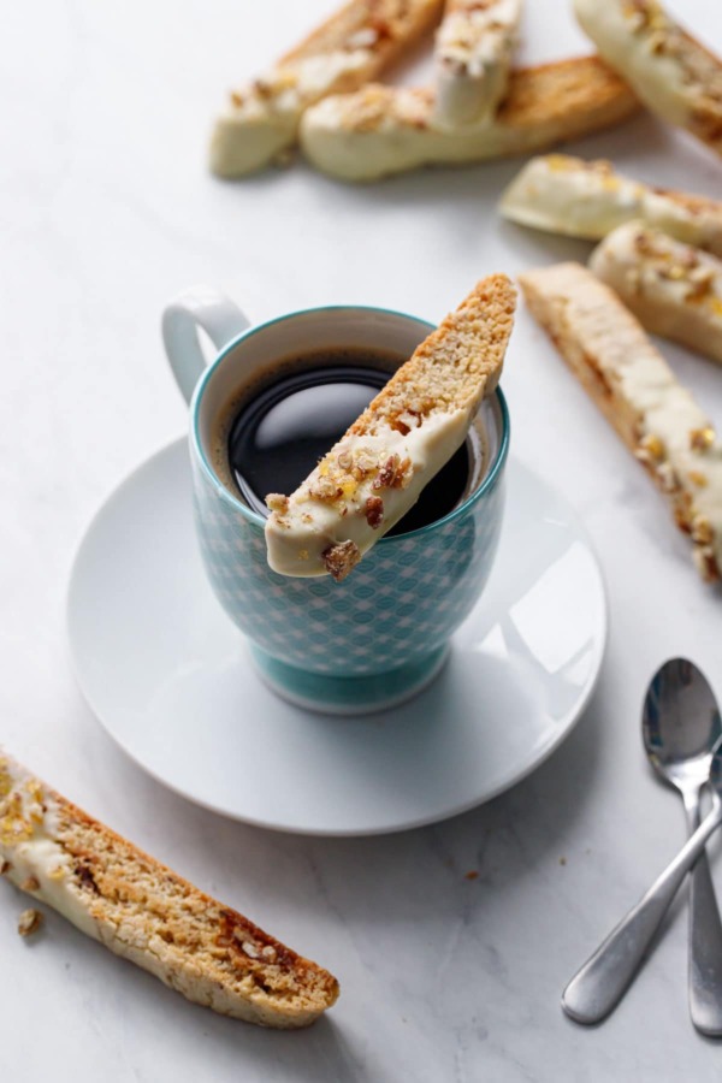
- Say the depth of the teal polka dot mug at (390,580).
- 46.6 cm
- What's the spatial distance between the saucer rim at (354,830) and the white saucer at (314,755)?
- 2.7 cm
- How far into the scene is the mug rim at (332,309), counting from the camera?
- 50.4 cm
- distance from camera to the white saucer at (314,755)?
- 50.5 cm
- Guess how far the biscotti cookie at (421,141) is from the lens.
- 67.4 cm
- Can you tell how far pixel (141,53) is from the camera?
- 72.6 cm
